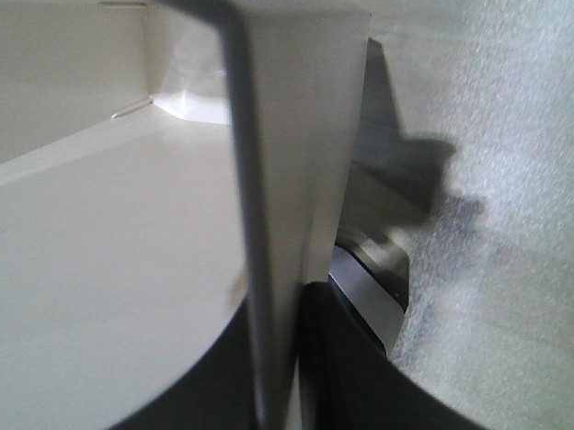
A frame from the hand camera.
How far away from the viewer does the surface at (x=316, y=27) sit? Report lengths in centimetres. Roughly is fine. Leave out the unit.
13

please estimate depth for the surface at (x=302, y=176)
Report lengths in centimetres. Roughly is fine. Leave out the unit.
12

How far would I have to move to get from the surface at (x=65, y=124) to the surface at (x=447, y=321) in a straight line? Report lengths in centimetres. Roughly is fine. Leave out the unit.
62

